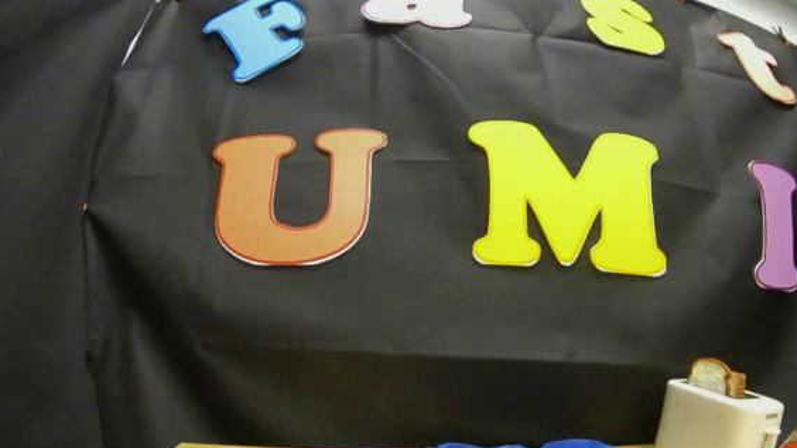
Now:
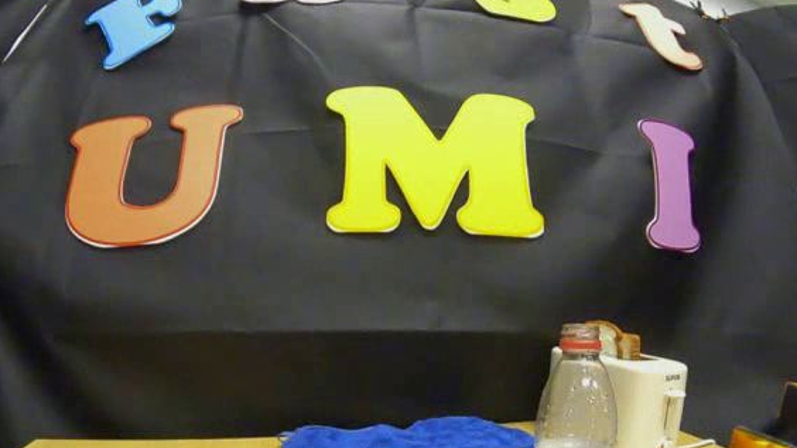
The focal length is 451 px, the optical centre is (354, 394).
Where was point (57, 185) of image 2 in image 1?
[203, 200]
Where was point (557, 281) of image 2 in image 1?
[675, 318]
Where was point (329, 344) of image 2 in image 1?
[475, 369]
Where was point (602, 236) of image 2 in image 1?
[716, 276]
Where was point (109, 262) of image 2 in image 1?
[263, 279]
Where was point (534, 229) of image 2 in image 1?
[658, 268]
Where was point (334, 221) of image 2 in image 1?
[480, 253]
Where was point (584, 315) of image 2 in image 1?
[696, 351]
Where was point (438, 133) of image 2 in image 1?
[573, 171]
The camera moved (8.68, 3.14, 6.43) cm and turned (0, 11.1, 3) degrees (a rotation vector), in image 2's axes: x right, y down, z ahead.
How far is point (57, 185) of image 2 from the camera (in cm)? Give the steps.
Match in image 1: (203, 200)
Lens distortion: too large to triangulate
Estimated depth ≈ 56.9 cm
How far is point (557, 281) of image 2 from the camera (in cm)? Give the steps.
Match in image 1: (675, 318)
Lens distortion: too large to triangulate
Estimated depth ≈ 65.7 cm
